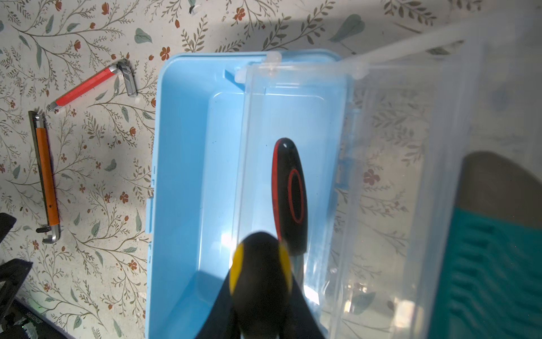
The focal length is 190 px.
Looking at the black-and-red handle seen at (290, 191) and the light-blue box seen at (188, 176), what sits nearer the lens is the black-and-red handle.
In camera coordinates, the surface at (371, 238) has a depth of 18.5 cm.
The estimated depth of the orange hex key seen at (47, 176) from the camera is 32.4 cm.
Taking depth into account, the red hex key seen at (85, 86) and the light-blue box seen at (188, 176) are 23.1 cm apart.
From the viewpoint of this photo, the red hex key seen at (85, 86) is 28.2 cm away.
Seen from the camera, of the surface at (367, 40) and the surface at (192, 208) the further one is the surface at (192, 208).
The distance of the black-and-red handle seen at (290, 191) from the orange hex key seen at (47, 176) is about 43.7 cm.
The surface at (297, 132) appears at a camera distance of 19.8 cm.
